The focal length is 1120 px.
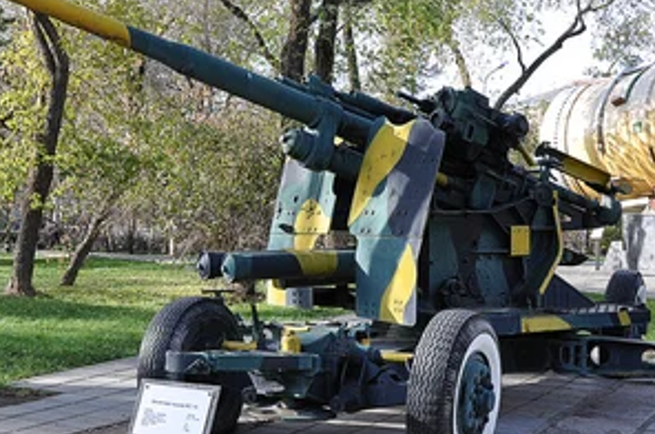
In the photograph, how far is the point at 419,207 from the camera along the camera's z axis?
7185 millimetres

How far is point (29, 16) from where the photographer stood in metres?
20.1

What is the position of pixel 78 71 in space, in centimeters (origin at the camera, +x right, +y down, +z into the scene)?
(-463, -269, 2086)

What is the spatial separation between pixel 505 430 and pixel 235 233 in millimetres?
12455

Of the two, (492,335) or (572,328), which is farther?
(572,328)

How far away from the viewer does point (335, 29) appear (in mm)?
17273

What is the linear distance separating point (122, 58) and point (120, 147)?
1732 mm

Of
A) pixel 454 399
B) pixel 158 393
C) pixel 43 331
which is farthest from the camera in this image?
pixel 43 331

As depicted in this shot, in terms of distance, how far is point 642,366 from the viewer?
8310 mm

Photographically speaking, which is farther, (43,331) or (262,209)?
(262,209)

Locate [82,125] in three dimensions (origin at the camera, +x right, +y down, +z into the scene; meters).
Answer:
(-4.76, -1.79, 21.77)

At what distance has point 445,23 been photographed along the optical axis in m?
21.1

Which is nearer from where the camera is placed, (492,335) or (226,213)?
(492,335)

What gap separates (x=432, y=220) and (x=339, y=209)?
65 cm

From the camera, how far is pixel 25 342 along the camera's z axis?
12.6 meters

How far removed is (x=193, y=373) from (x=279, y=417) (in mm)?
1570

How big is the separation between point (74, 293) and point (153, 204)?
2824 millimetres

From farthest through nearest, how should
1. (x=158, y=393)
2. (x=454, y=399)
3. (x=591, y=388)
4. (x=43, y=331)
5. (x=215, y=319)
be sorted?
(x=43, y=331) > (x=591, y=388) > (x=215, y=319) > (x=454, y=399) > (x=158, y=393)

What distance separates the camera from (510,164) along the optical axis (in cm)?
866

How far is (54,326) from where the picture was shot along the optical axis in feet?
47.1

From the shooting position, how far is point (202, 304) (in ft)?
24.1

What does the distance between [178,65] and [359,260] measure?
1.74 m

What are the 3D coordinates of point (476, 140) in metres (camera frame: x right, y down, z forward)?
(1.06, -0.54, 8.10)
